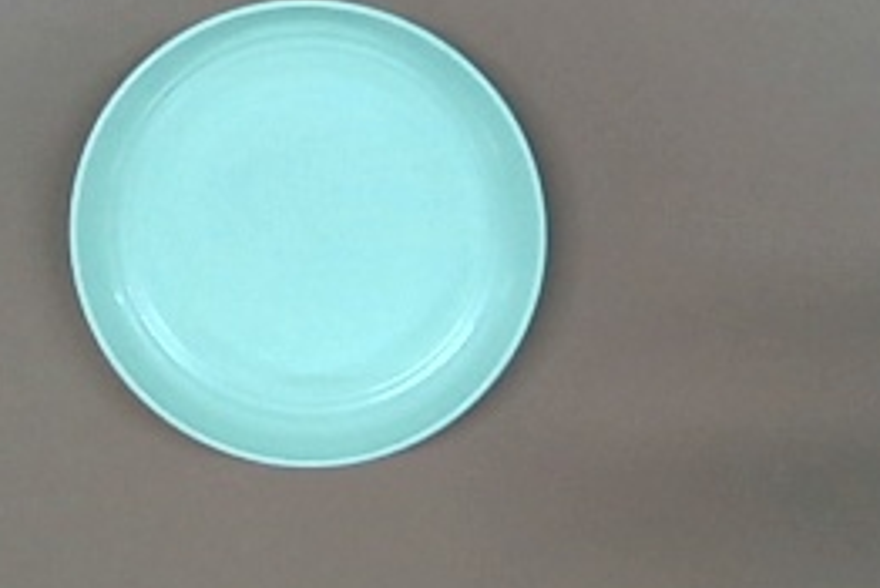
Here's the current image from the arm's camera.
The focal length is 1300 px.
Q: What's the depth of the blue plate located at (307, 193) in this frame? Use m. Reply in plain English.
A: Relative to the camera, the blue plate located at (307, 193) sits at a depth of 0.561 metres.
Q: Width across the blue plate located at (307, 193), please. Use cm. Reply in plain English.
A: The real width of the blue plate located at (307, 193) is roughly 19.8 centimetres.
